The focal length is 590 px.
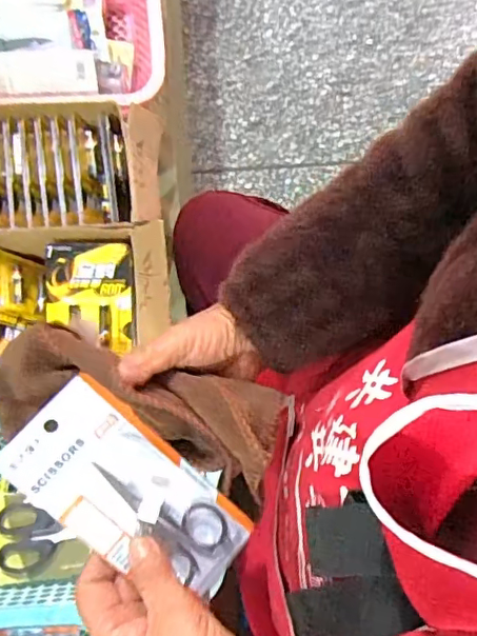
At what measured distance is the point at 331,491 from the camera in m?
0.309

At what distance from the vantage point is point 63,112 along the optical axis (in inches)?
25.01

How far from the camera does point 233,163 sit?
118.6cm

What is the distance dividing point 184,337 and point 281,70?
1.047 m

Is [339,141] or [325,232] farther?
[339,141]

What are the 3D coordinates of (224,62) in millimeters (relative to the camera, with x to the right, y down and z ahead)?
(-28, -520, 1258)

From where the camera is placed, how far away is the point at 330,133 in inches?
47.83

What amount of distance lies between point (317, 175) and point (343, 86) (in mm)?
214

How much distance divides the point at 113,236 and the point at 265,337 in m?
0.280

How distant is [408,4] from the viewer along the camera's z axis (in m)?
1.310

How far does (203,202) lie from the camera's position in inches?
25.97

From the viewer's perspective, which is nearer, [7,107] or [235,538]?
[235,538]

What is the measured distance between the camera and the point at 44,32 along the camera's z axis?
2.245ft

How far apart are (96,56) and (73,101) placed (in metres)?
0.090

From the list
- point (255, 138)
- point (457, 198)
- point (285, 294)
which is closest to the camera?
point (457, 198)

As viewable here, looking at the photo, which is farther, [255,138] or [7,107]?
[255,138]

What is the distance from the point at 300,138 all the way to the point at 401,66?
273 mm

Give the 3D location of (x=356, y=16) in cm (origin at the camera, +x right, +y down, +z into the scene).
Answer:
(24.8, -63.0, 129.7)

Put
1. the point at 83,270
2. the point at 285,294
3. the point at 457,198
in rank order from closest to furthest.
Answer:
the point at 457,198
the point at 285,294
the point at 83,270

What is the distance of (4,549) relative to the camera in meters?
0.553

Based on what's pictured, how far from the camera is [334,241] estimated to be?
37.6cm

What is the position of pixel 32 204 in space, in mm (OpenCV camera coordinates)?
(-210, -114, 613)

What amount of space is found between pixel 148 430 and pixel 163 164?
1.434 ft
